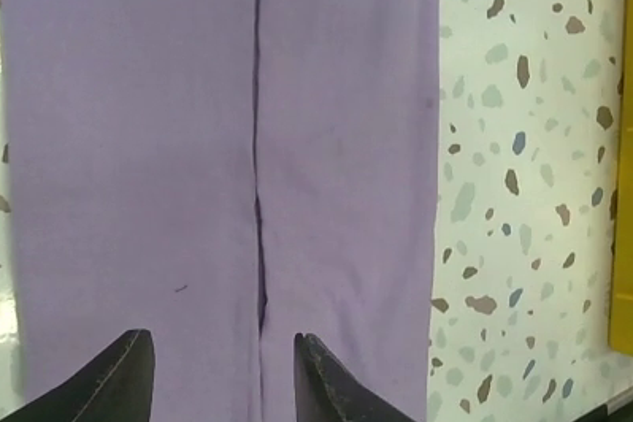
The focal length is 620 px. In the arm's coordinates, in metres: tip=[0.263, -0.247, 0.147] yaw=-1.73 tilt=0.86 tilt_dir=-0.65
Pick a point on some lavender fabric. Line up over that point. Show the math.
Lavender fabric: pixel (159, 70)
Going straight down, the gripper lands at: (79, 265)
Offset right in the image ~ 0.036 m
Offset up in the image ~ 0.086 m
Image right, in the arm's axes = (cos(yaw), sin(yaw)) = (cos(-1.73), sin(-1.73)) = (-0.159, -0.987)
Image up, in the arm's axes = (-sin(yaw), cos(yaw)) = (0.987, -0.159)
Move = offset right * image right + offset up * image up = 0.036 * (-0.159, -0.987) + 0.086 * (0.987, -0.159) = (0.079, -0.049) m
New position = tip + move = (0.263, -0.247) + (0.079, -0.049) = (0.342, -0.296) m
Distance to move = sqrt(0.079**2 + (-0.049)**2) = 0.093 m
Already lined up (within 0.02 m)? 0.093 >= 0.02, so no
